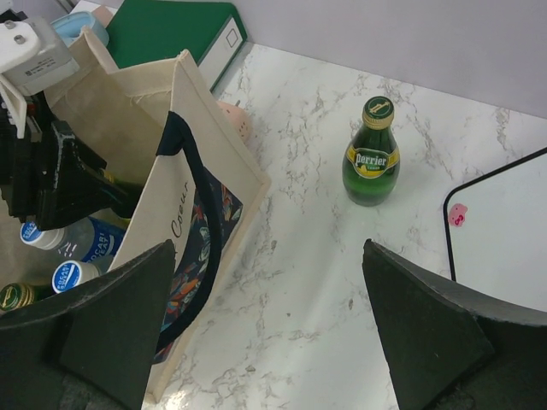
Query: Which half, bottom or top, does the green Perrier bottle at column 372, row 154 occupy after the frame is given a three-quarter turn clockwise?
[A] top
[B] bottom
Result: [A]
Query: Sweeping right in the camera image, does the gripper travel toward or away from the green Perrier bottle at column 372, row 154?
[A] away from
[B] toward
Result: [B]
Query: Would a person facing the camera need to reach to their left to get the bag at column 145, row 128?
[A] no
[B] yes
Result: [A]
